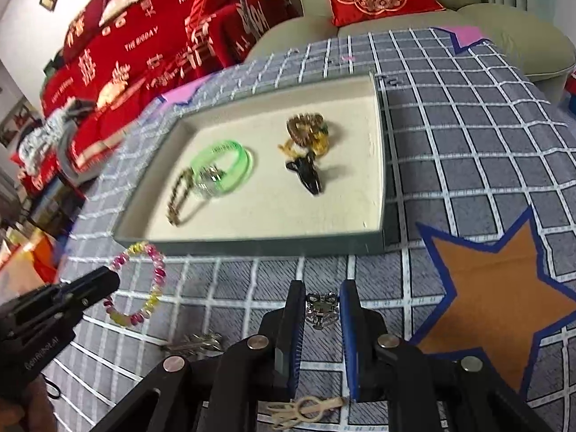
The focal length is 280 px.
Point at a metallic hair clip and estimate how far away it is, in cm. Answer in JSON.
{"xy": [194, 345], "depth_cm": 19.2}
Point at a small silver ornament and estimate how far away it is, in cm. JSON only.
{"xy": [322, 311], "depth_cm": 13.2}
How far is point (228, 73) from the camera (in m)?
0.49
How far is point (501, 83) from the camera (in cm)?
26.9
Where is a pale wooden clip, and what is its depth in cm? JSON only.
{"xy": [303, 407], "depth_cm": 15.0}
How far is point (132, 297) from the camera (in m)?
0.24
